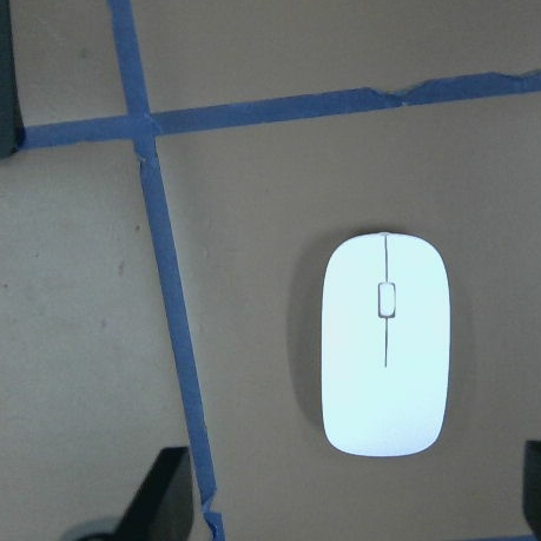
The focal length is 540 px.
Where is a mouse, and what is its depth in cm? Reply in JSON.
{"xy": [386, 292], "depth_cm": 23.9}
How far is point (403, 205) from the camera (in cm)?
24.9
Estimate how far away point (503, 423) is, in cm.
27.6
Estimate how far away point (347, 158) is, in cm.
24.4
